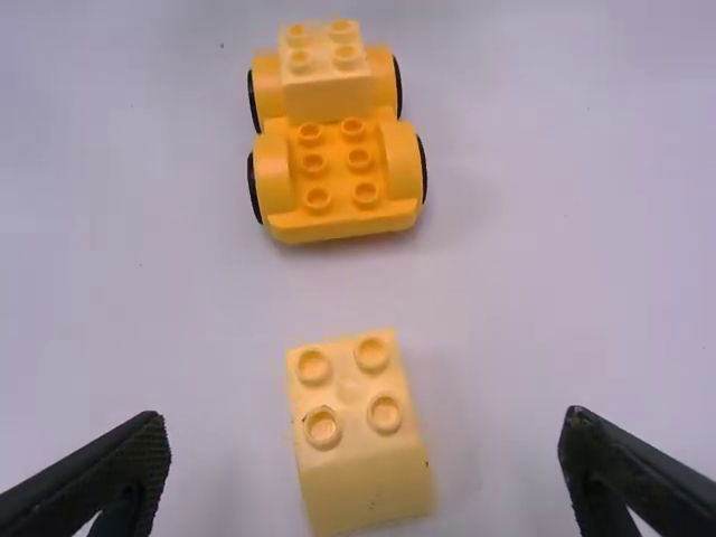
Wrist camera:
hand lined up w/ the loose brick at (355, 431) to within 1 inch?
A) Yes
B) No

A

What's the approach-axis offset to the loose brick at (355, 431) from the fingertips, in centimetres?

1.2 centimetres

